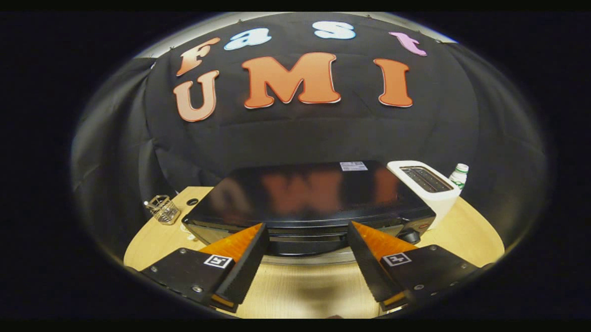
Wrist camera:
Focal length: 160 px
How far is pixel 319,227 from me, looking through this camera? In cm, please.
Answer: 17.3
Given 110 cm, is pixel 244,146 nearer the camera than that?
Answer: yep
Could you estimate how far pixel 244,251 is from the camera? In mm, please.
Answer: 98
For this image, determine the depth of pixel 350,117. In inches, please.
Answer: 24.3
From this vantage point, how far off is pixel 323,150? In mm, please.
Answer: 696
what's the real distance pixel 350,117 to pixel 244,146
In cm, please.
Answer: 48.9
